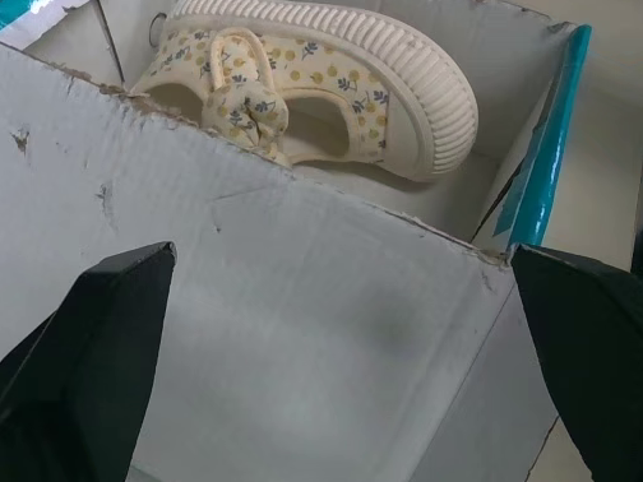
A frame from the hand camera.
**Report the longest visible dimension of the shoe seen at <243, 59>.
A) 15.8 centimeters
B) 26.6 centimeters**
A

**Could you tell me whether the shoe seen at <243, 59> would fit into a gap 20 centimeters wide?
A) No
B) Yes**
B

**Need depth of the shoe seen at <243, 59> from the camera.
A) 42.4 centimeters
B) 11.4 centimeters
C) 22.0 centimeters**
C

